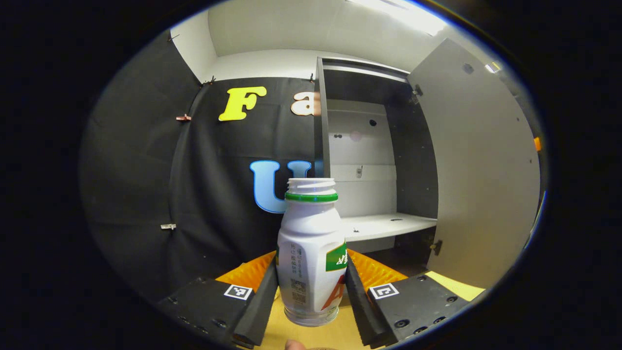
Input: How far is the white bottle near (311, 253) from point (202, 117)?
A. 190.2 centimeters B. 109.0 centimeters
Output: B. 109.0 centimeters
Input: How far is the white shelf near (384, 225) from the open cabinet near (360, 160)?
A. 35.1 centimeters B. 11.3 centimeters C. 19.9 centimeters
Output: A. 35.1 centimeters
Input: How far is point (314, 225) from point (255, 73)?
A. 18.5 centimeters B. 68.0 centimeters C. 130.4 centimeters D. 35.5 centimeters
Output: C. 130.4 centimeters
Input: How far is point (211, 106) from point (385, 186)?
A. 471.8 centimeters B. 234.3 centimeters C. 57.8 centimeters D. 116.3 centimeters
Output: D. 116.3 centimeters
